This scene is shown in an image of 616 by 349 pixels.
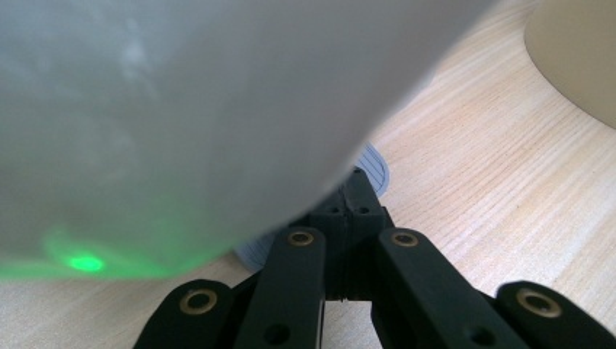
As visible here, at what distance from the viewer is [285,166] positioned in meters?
0.108

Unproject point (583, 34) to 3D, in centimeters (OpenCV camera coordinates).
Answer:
(15.9, -8.1, 18.1)

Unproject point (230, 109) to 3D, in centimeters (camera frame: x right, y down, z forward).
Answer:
(-2.4, -2.0, 9.9)

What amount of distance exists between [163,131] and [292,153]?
0.042 metres

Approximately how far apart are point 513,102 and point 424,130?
0.069 metres

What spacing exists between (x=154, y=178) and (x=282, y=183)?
40 millimetres

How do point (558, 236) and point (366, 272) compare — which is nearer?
point (366, 272)

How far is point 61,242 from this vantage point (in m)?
0.090

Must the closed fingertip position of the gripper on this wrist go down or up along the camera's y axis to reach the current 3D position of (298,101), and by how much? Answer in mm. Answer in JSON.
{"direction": "up", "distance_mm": 33}

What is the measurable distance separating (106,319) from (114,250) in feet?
0.071

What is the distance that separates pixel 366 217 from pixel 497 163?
4.36 inches

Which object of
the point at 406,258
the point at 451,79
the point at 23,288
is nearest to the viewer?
the point at 406,258

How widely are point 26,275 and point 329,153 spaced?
107 millimetres

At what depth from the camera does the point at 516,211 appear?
0.139 metres

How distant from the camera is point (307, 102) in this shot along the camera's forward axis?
0.112 m

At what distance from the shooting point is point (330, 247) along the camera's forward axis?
0.081 meters

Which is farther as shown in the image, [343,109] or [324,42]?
[343,109]

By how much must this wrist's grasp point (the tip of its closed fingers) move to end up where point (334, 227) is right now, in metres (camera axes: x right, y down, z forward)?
(-0.003, 0.006, -0.034)

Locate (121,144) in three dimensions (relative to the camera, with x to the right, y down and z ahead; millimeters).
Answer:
(-58, -9, 97)

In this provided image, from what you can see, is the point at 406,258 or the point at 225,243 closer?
the point at 406,258

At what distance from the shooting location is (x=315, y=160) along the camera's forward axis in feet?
0.379

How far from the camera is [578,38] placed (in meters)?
0.183

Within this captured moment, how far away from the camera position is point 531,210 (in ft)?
0.462

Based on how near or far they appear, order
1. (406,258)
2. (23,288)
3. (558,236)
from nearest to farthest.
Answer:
(406,258)
(23,288)
(558,236)

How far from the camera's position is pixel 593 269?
0.423ft

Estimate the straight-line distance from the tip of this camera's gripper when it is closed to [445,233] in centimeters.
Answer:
5.0

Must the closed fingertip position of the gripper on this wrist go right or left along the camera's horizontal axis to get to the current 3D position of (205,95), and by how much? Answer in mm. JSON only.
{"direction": "left", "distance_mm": 41}
